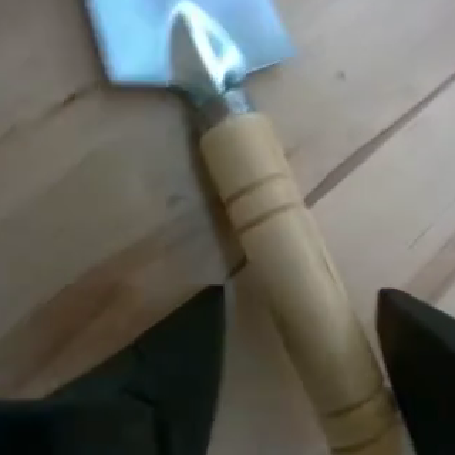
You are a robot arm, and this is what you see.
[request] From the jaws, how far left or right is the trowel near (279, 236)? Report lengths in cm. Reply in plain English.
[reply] The left/right gap between the gripper fingers and the trowel near (279, 236) measures 0.6 centimetres to the left.
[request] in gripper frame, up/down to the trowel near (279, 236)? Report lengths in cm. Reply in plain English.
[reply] The TCP, moving up or down in the tool frame to center on the trowel near (279, 236), needs to go 1.8 centimetres up.
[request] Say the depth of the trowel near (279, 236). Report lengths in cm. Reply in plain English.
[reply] The distance from the camera to the trowel near (279, 236) is 10.2 centimetres.
